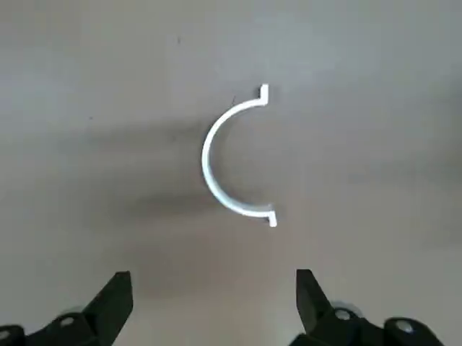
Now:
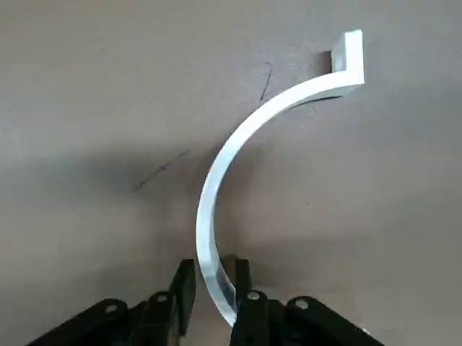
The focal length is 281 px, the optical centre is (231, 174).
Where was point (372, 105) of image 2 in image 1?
[275, 111]
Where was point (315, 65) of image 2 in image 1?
[253, 93]
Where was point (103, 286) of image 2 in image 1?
[160, 178]
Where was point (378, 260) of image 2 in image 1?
[275, 175]
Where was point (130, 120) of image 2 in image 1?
[177, 109]
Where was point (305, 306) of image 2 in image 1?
on the gripper
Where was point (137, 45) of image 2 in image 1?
[182, 79]
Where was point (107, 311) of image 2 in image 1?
on the gripper
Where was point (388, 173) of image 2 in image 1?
[280, 139]
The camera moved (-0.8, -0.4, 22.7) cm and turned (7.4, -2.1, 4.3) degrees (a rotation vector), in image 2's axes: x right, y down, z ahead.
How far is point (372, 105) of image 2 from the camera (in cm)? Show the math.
Same point in image 1: (275, 111)
Lens distortion: small
Without the rotation = (275, 111) rotated by (-7.4, 2.1, -4.3) degrees = (281, 145)
Disparity in x = 281 - 372 = -91 px
Pixels from centre = 281 - 231 = 50 px
Depth = (focal length * move right - pixels from centre * move ahead) / disparity = (281 * (-0.8) - 50 * 22.7) / (-91) = (-224.8 - 1135) / (-91) = -1359.8 / (-91) = 14.9 cm
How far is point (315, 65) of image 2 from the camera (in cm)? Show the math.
Same point in image 1: (253, 93)
Lens distortion: small
Without the rotation = (253, 93) rotated by (-7.4, 2.1, -4.3) degrees = (258, 129)
Disparity in y = 129 - 65 = 64 px
Pixels from centre = 129 - 174 = -45 px
Depth = (focal length * move down - pixels from centre * move ahead) / disparity = (281 * (-0.4) - (-45) * 22.7) / 64 = (-112.4 - (-1021.5)) / 64 = 909.1 / 64 = 14.2 cm
